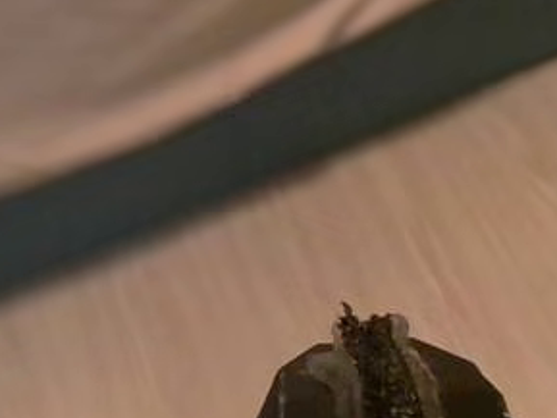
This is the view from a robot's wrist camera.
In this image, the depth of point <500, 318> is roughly 73.2 cm.
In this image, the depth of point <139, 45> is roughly 62.7 cm.
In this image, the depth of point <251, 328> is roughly 78.7 cm.
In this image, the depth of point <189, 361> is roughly 78.1 cm.
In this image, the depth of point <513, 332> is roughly 72.1 cm.
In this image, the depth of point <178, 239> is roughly 86.9 cm.
